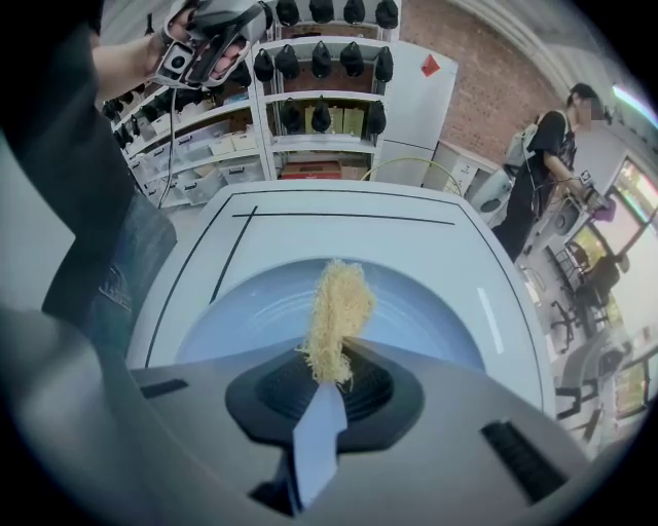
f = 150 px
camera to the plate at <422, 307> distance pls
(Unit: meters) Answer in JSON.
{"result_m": 0.123}

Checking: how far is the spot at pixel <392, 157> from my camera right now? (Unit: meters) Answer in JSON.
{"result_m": 1.214}

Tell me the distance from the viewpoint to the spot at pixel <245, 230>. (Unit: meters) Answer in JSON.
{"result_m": 0.220}

